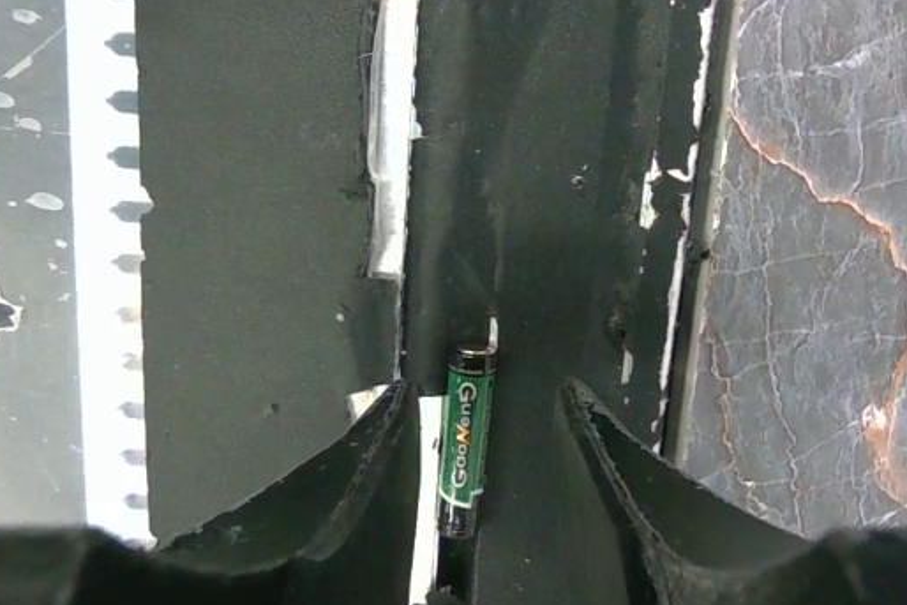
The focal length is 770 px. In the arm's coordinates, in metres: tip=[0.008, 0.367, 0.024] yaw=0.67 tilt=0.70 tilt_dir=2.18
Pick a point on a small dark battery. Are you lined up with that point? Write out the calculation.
Small dark battery: pixel (470, 367)
Spot straight below the gripper: (484, 373)
Error right in the image ≈ -0.004 m
Error up in the image ≈ 0.002 m
Image right, in the arm's axes = (cos(yaw), sin(yaw)) = (cos(0.67), sin(0.67)) = (0.784, 0.621)
Image up, in the arm's axes = (-sin(yaw), cos(yaw)) = (-0.621, 0.784)
Move = error right × image right + error up × image up = -0.004 × (0.784, 0.621) + 0.002 × (-0.621, 0.784) = (-0.004, -0.001) m
New position = tip + move = (0.008, 0.367) + (-0.004, -0.001) = (0.004, 0.366) m
Distance to move = √((-0.004)² + (-0.001)²) = 0.004 m
Lined up (within 0.02 m)? 0.004 < 0.02, so yes
